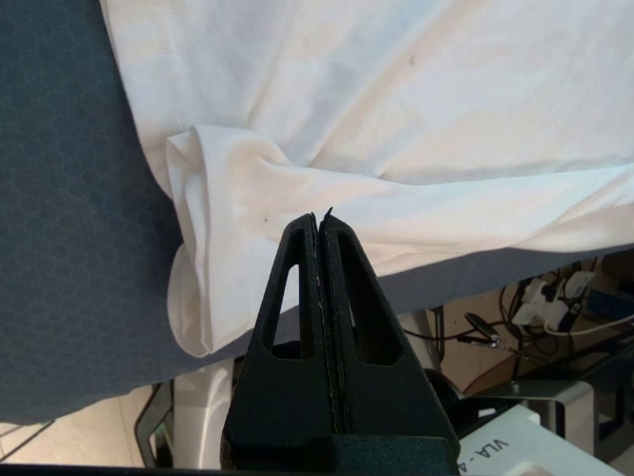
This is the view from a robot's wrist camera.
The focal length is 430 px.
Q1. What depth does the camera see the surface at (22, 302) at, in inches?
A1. 6.9 inches or so.

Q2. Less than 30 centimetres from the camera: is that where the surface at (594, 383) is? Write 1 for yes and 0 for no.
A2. 0

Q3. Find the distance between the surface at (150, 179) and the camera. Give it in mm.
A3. The camera is 186 millimetres from the surface at (150, 179).

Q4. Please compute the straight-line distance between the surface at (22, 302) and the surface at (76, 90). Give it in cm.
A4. About 9.3 centimetres apart.

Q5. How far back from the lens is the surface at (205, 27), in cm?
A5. 18.1 centimetres.

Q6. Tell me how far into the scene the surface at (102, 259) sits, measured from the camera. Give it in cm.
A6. 18.4 centimetres, roughly.

